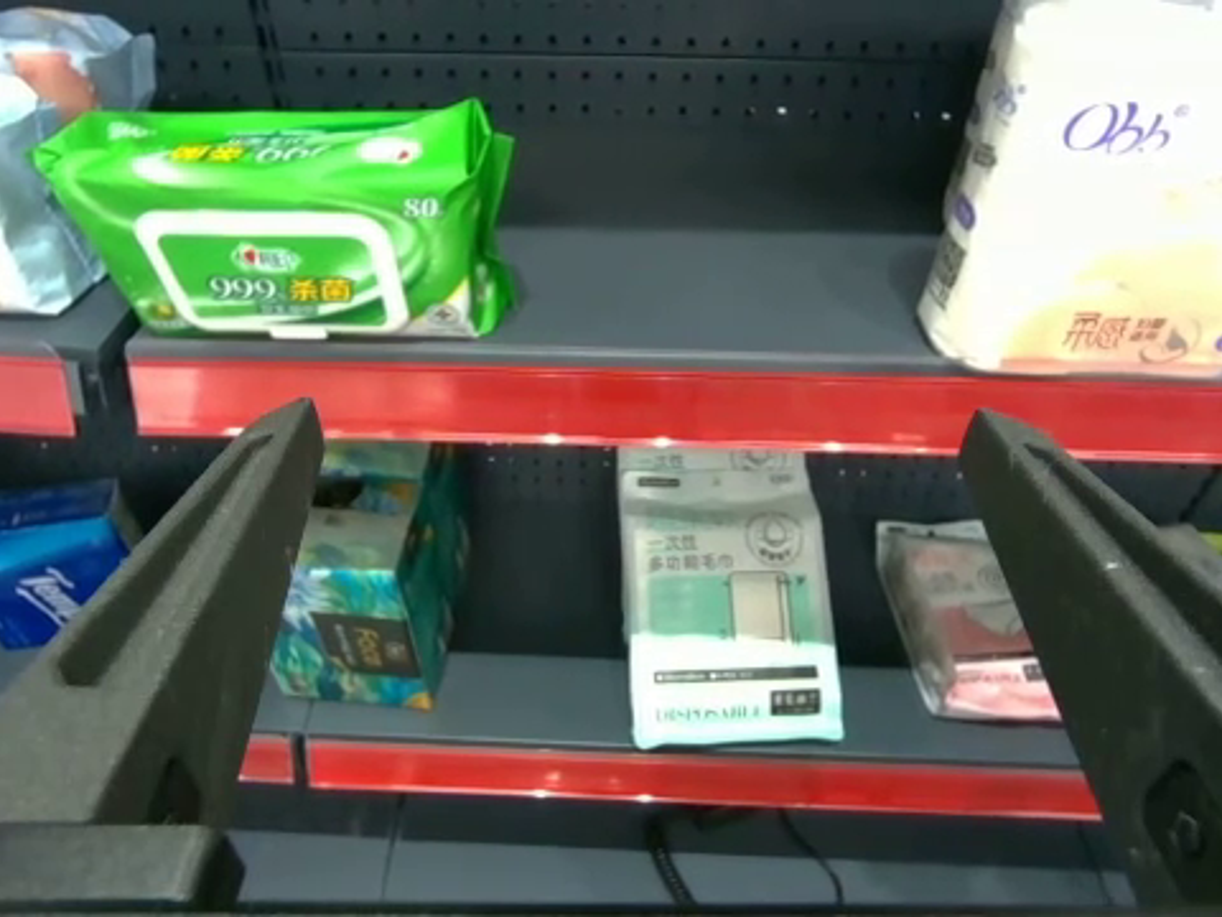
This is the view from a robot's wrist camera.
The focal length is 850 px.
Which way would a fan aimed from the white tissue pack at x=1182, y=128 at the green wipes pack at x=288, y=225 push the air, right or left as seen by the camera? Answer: left
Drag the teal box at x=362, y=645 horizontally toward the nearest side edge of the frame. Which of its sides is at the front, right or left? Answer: left
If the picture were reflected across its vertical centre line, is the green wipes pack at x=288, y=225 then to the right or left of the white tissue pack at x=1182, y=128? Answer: right
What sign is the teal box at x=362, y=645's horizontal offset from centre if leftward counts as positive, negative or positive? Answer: positive
